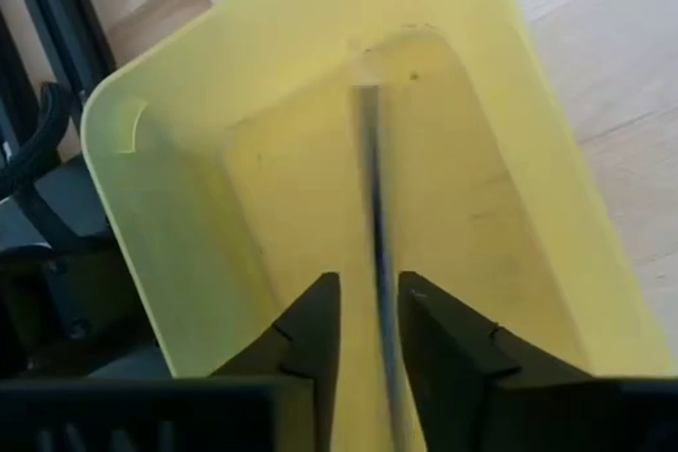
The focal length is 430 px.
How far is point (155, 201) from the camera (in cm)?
15.5
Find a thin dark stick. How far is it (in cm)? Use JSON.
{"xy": [374, 229], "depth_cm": 18.0}
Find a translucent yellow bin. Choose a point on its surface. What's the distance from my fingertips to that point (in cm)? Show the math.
Where the fingertips would meet: pixel (362, 294), depth ≈ 11.0 cm
Translucent yellow bin: pixel (293, 151), depth ≈ 18.6 cm
Ahead = object depth - fingertip depth = 18.6 - 11.0 = 7.6 cm
Right of the fingertips ≈ -2.3 cm
Down from the fingertips ≈ -4.9 cm
Distance = sqrt(ahead^2 + right^2 + down^2) = sqrt(7.6^2 + (-2.3)^2 + (-4.9)^2) = 9.3 cm
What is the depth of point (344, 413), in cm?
19.1
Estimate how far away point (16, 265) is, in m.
0.13
